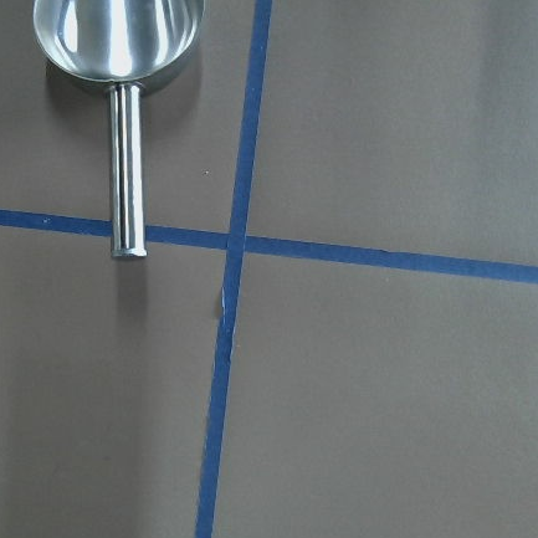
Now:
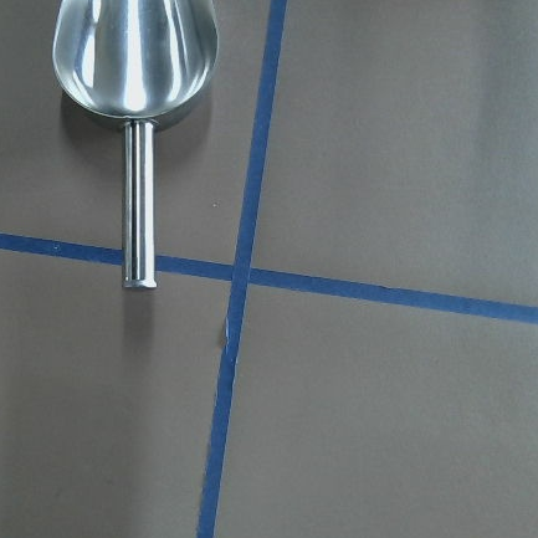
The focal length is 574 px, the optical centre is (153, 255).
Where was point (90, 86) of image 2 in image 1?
[73, 51]
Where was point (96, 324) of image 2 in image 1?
[88, 298]
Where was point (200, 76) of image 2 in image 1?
[187, 37]
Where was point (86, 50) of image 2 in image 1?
[68, 15]
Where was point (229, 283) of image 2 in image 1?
[224, 253]
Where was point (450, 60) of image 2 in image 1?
[449, 12]
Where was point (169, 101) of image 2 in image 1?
[156, 64]
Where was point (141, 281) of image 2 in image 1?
[130, 249]
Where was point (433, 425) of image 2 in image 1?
[438, 392]
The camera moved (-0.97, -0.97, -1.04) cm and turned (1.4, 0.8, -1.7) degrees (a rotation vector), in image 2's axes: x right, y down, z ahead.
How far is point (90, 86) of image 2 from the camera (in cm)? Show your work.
In image 1: (73, 51)
Lens distortion: small
Corrected for the turn = (73, 51) rotated by (-1.4, -0.8, 1.7) degrees = (71, 64)
Parallax in y = 64 − 86 = -22 px
Pixels from centre = 64 − 255 = -191 px
Depth = (focal length × move down − pixels from centre × move ahead) / parallax = (574 × (-0.97) − (-191) × (-1.04)) / (-22) = (-556.78 − 198.64) / (-22) = -755.42 / (-22) = 34.3 cm
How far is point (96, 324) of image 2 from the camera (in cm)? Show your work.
In image 1: (88, 298)
Lens distortion: small
Corrected for the turn = (88, 298) rotated by (-1.4, -0.8, 1.7) degrees = (78, 310)
Parallax in x = 78 − 96 = -18 px
Pixels from centre = 78 − 153 = -75 px
Depth = (focal length × move right − pixels from centre × move ahead) / parallax = (574 × (-0.97) − (-75) × (-1.04)) / (-18) = (-556.78 − 78) / (-18) = -634.78 / (-18) = 35.3 cm
